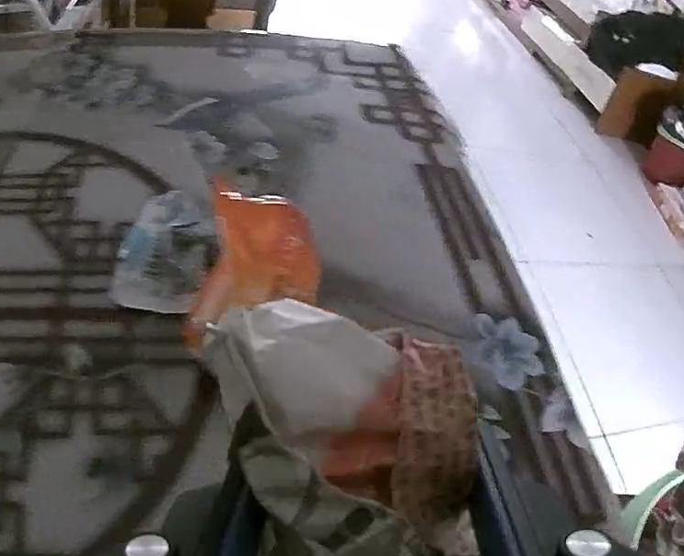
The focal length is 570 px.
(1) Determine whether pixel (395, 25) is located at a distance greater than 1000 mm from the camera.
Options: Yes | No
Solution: Yes
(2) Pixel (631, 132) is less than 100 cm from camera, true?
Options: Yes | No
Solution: No
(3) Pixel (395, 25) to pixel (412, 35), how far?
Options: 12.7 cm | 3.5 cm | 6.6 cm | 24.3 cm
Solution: 12.7 cm
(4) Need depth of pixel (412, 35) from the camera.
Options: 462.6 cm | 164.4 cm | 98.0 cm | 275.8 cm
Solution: 275.8 cm
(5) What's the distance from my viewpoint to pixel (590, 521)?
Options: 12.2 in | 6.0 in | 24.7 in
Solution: 12.2 in
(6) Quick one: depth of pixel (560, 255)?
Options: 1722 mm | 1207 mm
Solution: 1722 mm
